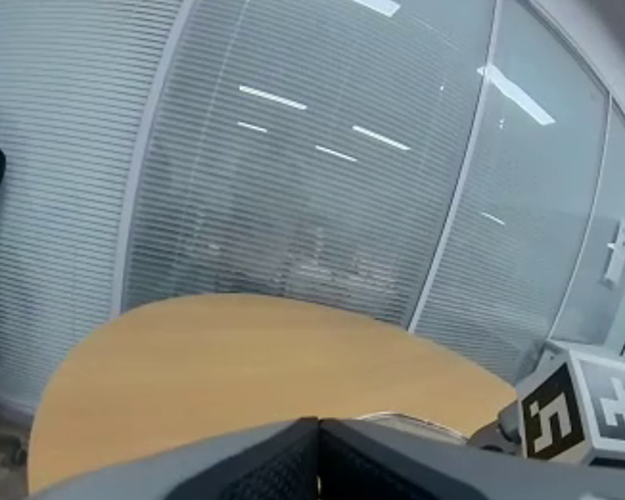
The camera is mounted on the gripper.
How far away from the viewer does the spot at (92, 135) sit?
Options: 48.5cm | 75.8cm | 31.0cm | 118.6cm
75.8cm

Looking at this photo, is the spot at (537, 345) farther from the camera than the spot at (154, 173)?
Options: Yes | No
Yes

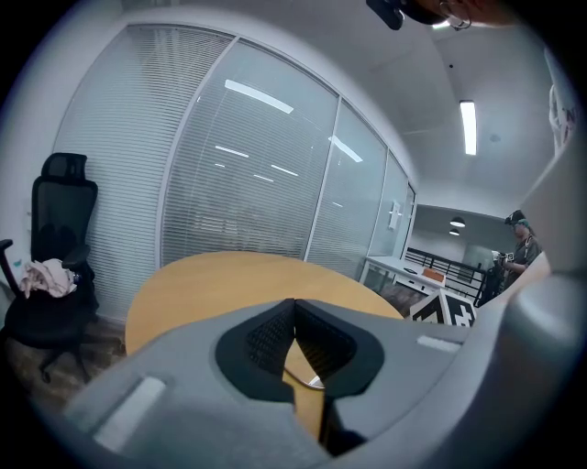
How far away from the viewer does the spot at (216, 169) sit?
Options: 75.6cm | 48.3cm
75.6cm

Looking at this photo, is the spot at (358, 138) farther from the camera than the spot at (338, 316)?
Options: No | Yes
Yes

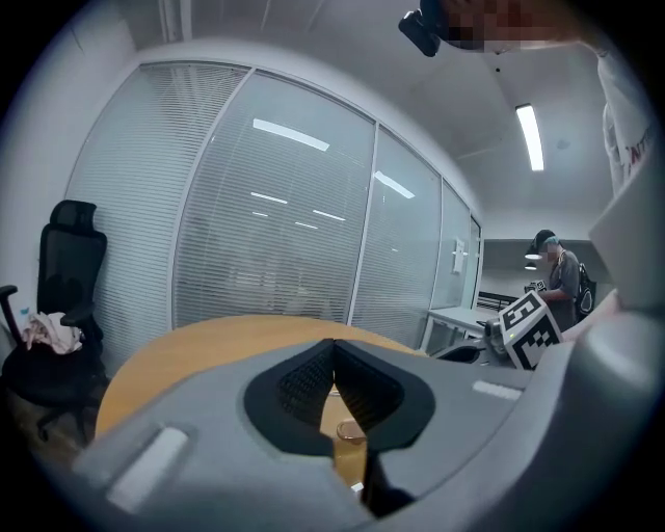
How far away from the viewer does the spot at (378, 387) sit?
Options: 12.6cm | 6.4cm
6.4cm

Looking at this photo, is the spot at (418, 191) farther from the camera than the spot at (308, 254)?
Options: No | Yes
Yes

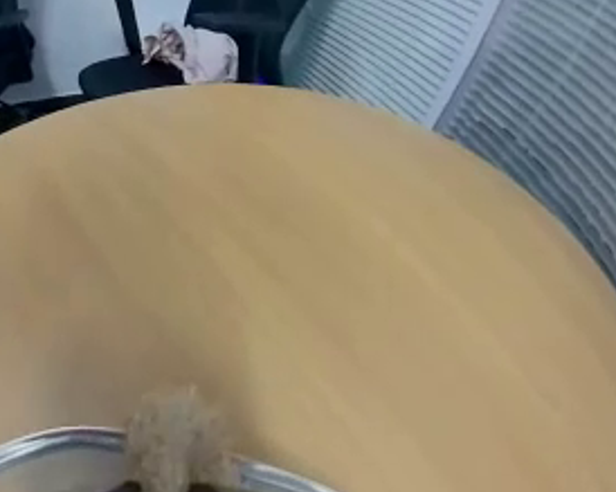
How far away from the viewer does the spot at (300, 418) sit?
Options: 24.6cm | 15.9cm | 37.9cm
15.9cm

Looking at this photo, is the spot at (46, 378) farther from the camera than the spot at (122, 237)?
Options: No | Yes
No

